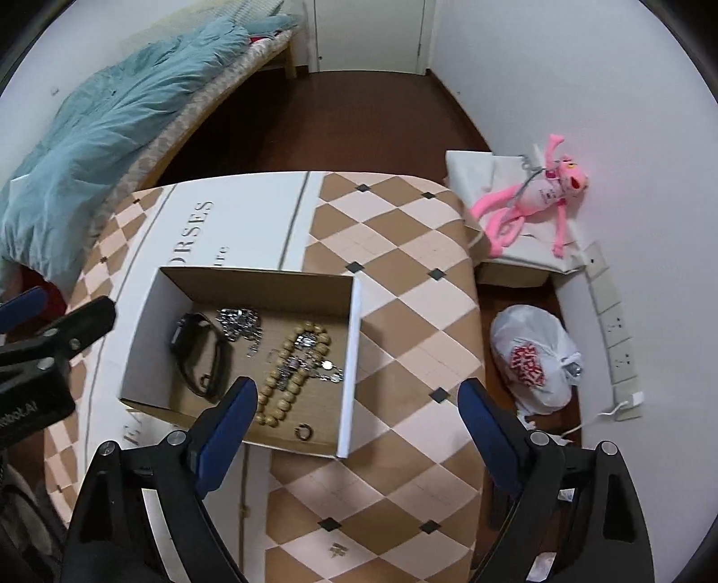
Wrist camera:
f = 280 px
Query: From where this photo was taken, how far away is the spot at (581, 249)? Answer in a sentence.
Result: Its depth is about 54.2 cm.
Query: I need to know which is nearer the camera, the spot at (393, 478) or the spot at (490, 148). Answer in a sentence.
Result: It's the spot at (393, 478).
Query: Who's closer to the camera, the spot at (521, 98) or the spot at (230, 485)? Tell me briefly.
Result: The spot at (230, 485), by the look of it.
